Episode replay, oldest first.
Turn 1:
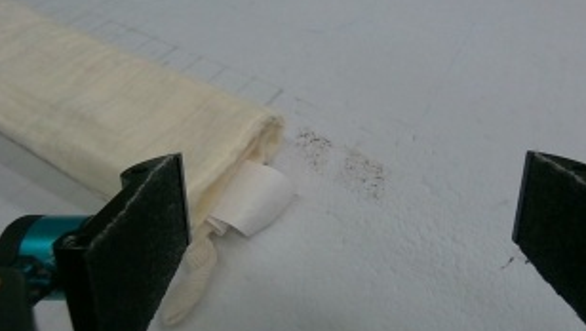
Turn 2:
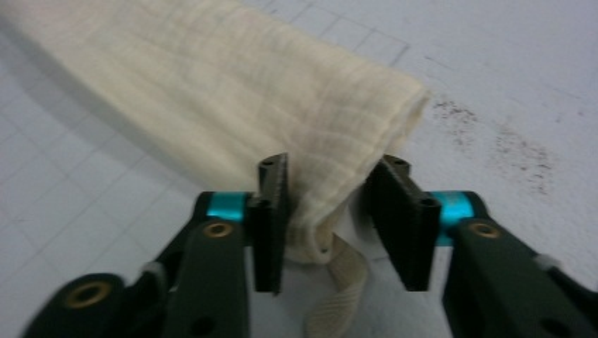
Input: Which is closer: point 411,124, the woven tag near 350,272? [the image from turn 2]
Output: The woven tag near 350,272
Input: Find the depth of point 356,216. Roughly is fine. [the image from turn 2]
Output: Around 9 cm
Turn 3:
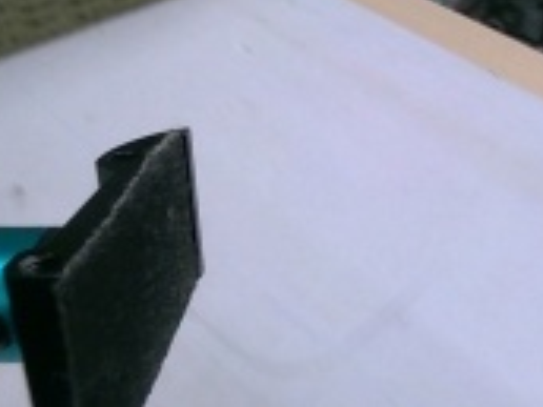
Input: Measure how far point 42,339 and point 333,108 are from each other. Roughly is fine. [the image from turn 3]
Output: Around 31 cm
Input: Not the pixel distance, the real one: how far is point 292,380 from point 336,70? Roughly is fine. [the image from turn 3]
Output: Around 20 cm
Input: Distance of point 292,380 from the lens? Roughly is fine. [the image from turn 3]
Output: Around 25 cm
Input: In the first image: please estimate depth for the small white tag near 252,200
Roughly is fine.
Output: Around 17 cm
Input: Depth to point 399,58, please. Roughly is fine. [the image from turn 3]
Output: Around 40 cm
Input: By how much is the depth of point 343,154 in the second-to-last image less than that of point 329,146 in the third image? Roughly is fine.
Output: 26 cm
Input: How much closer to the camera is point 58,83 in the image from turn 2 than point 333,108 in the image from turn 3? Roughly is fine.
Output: 22 cm
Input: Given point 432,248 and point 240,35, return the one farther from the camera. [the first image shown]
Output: Point 240,35
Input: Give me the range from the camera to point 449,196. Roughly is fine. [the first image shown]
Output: Around 18 cm
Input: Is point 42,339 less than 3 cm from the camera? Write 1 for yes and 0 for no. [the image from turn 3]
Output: 0
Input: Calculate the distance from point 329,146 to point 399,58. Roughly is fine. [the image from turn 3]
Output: Around 10 cm
